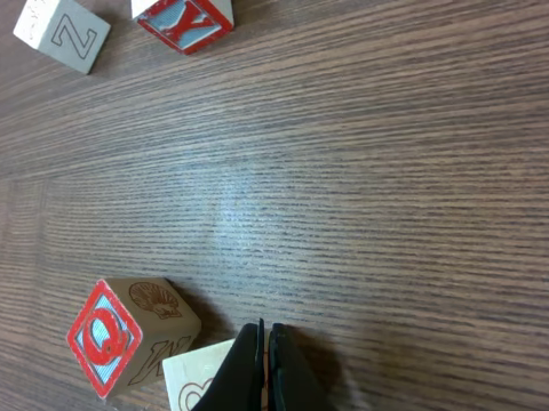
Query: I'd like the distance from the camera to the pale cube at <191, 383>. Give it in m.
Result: 0.105 meters
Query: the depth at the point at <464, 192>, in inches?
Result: 4.2 inches
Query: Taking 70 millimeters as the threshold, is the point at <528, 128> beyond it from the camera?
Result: Yes
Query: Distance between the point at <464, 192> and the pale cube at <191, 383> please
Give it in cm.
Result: 9.5 centimeters
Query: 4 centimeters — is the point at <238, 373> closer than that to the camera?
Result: No
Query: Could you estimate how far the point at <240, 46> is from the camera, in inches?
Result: 6.1 inches
